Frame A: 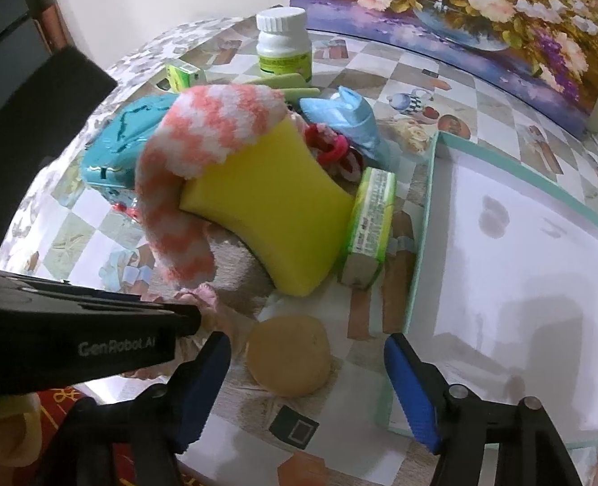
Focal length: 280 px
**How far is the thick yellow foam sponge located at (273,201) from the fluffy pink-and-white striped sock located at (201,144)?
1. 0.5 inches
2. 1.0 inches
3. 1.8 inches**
3

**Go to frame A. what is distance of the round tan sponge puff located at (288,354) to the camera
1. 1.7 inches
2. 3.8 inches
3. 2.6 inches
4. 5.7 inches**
4

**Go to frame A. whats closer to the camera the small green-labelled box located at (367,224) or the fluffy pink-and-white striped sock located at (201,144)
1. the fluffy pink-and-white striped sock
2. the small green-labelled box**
1

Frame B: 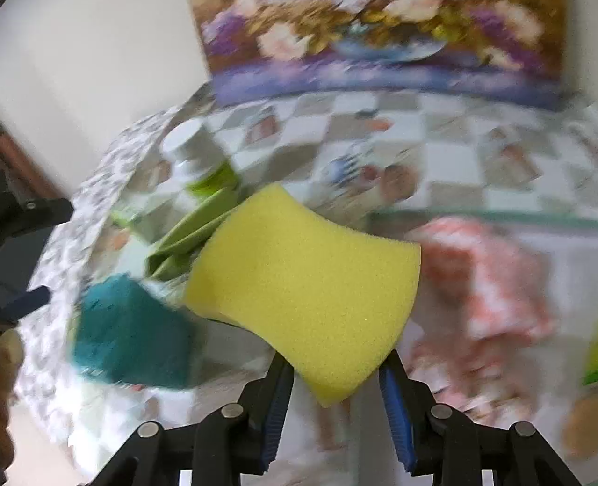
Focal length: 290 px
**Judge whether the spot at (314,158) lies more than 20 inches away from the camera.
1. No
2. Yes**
1

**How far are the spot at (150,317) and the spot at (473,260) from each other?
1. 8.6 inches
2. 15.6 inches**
1

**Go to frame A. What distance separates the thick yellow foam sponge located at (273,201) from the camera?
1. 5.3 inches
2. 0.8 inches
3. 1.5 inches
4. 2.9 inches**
1

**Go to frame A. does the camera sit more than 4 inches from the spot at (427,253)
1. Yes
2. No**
1

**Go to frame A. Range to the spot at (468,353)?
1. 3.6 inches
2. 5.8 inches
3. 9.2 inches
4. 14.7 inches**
2

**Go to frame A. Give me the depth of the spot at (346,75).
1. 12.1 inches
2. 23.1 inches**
1

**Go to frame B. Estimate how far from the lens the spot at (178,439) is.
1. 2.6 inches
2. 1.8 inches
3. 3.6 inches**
1

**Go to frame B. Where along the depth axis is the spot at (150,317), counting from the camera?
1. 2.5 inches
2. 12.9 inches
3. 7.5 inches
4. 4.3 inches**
3

